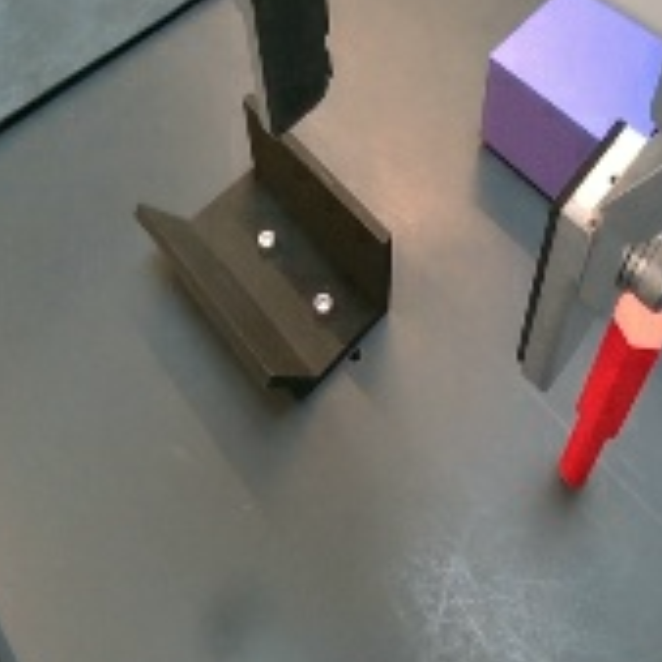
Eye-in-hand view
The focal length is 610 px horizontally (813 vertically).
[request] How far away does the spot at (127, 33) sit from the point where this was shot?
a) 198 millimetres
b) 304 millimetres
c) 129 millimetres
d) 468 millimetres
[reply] d
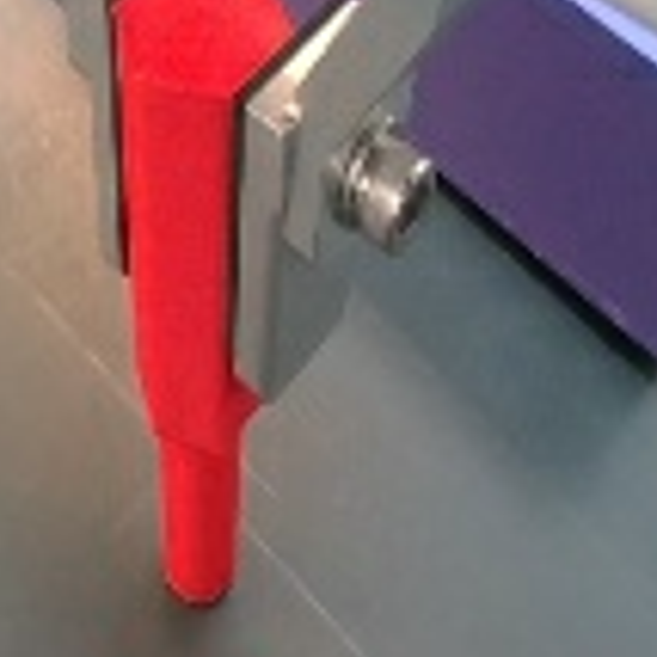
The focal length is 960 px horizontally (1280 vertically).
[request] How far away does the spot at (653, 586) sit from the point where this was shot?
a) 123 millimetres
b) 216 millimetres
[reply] b
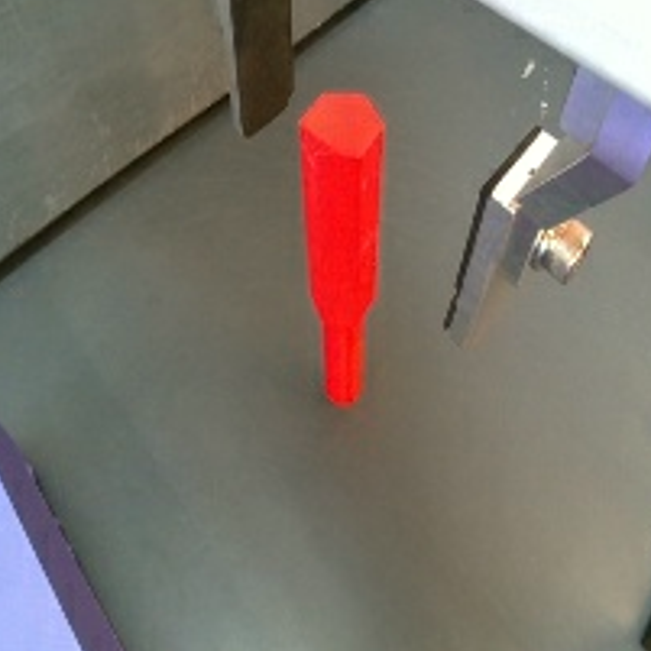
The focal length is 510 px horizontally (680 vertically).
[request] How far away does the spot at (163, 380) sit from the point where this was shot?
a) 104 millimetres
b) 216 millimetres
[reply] b
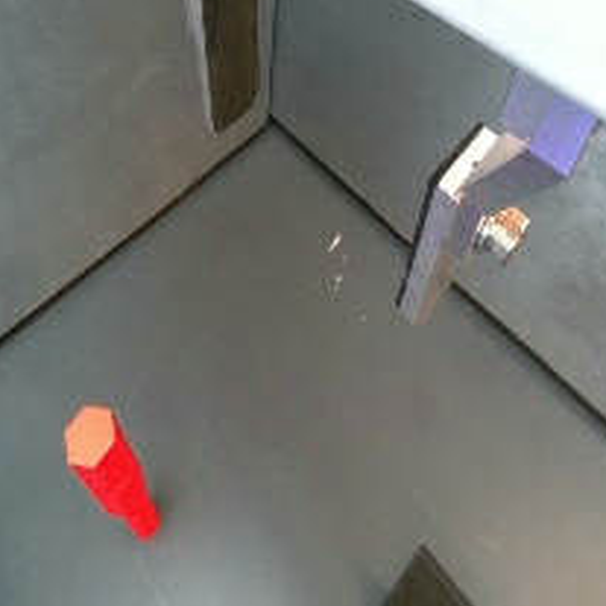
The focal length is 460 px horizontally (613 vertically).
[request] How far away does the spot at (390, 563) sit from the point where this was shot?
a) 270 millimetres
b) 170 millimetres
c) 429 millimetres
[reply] a
